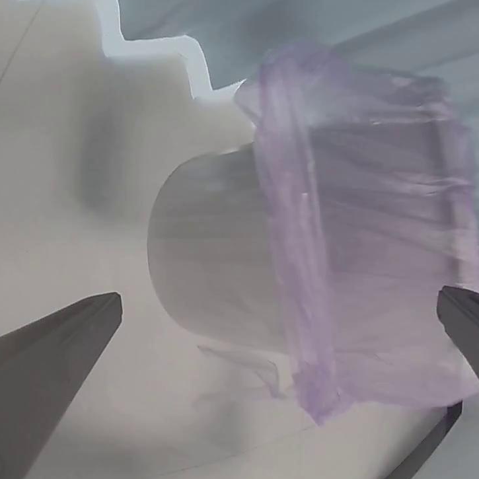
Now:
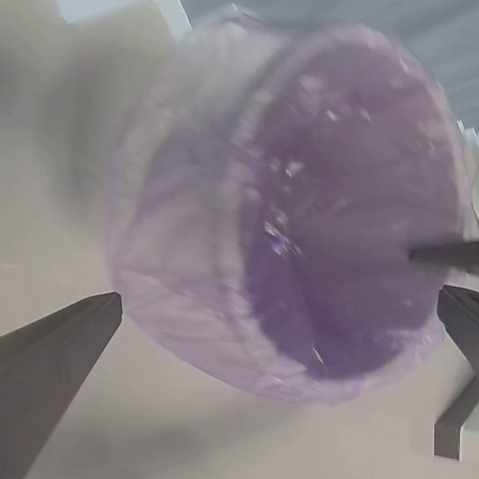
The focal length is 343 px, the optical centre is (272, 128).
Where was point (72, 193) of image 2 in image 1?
[80, 208]
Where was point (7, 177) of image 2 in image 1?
[27, 178]
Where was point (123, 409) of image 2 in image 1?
[78, 419]
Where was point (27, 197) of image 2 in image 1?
[40, 201]
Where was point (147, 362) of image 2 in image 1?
[109, 379]
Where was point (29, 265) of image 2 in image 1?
[27, 263]
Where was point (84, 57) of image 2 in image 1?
[115, 91]
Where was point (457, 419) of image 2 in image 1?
out of view
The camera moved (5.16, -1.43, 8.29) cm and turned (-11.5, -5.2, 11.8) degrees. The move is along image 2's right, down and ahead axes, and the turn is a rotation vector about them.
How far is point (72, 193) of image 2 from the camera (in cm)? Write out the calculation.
Match in image 1: (80, 208)
Lens distortion: too large to triangulate
Estimated depth ≈ 42.5 cm
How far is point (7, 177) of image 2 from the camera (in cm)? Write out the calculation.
Match in image 1: (27, 178)
Lens distortion: too large to triangulate
Estimated depth ≈ 37.3 cm
